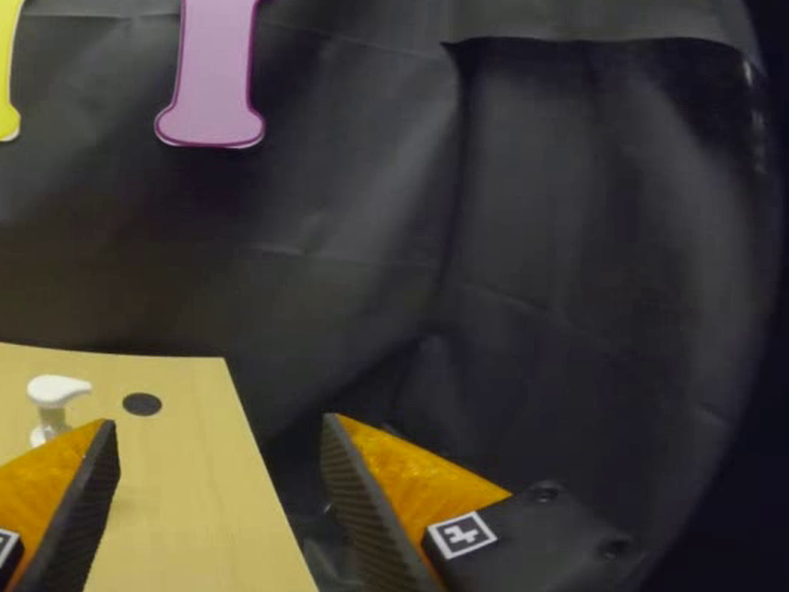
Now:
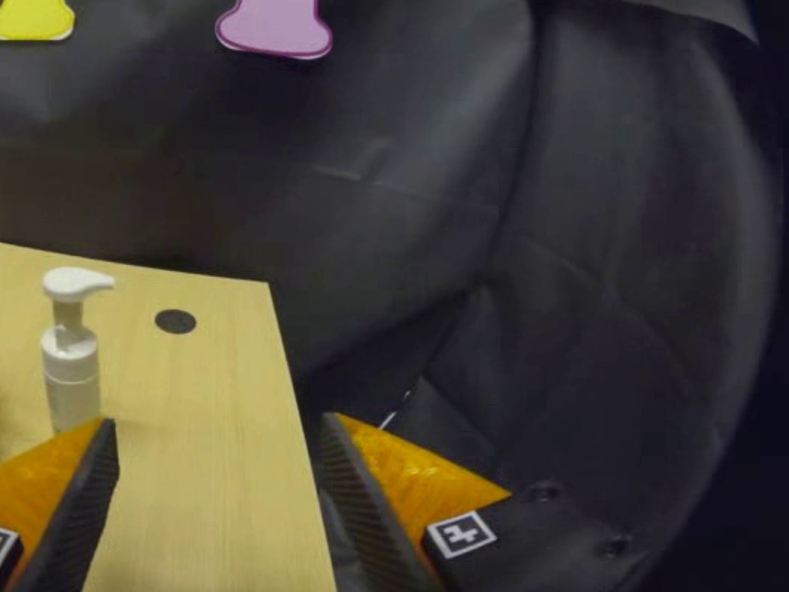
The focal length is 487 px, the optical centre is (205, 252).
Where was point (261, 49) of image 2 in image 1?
[198, 143]
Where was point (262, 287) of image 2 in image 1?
[219, 362]
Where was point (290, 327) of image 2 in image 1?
[250, 397]
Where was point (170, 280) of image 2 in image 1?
[133, 364]
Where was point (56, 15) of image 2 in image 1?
[3, 116]
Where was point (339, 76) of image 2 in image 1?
[275, 157]
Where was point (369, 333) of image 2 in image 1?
[328, 394]
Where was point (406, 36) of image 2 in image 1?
[335, 112]
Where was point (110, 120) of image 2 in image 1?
[62, 215]
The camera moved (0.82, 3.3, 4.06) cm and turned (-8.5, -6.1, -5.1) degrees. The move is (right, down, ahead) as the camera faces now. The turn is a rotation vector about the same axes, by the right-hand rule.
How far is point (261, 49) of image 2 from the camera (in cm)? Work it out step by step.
Match in image 1: (198, 143)
Lens distortion: too large to triangulate
Depth ≈ 62.9 cm
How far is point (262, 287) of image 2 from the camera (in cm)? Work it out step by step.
Match in image 1: (219, 362)
Lens distortion: too large to triangulate
Depth ≈ 77.7 cm
